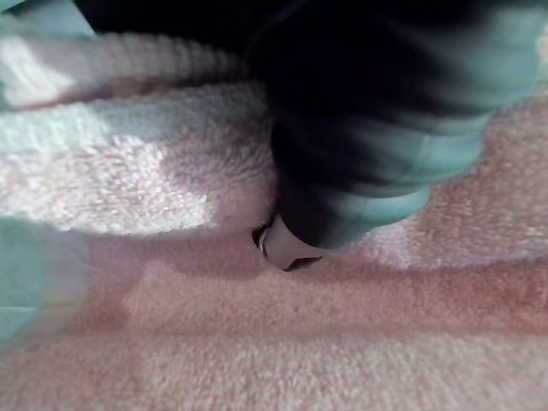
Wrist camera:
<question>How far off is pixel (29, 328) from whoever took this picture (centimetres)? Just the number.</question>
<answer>15.8</answer>
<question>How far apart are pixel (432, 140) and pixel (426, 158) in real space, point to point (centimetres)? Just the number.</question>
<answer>0.5</answer>
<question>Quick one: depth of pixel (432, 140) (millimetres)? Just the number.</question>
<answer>65</answer>
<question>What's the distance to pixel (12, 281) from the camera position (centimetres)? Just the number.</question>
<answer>13.9</answer>
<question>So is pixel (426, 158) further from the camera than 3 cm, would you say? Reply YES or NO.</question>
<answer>YES</answer>
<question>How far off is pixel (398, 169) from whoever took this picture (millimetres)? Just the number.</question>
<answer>69</answer>
